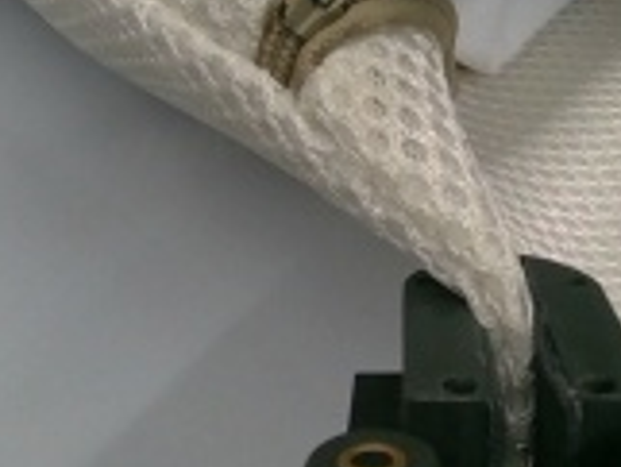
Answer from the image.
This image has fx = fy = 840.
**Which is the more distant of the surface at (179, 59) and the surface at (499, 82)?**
surface at (499, 82)

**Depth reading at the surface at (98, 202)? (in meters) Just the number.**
0.154

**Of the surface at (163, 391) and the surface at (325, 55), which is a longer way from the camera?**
surface at (163, 391)

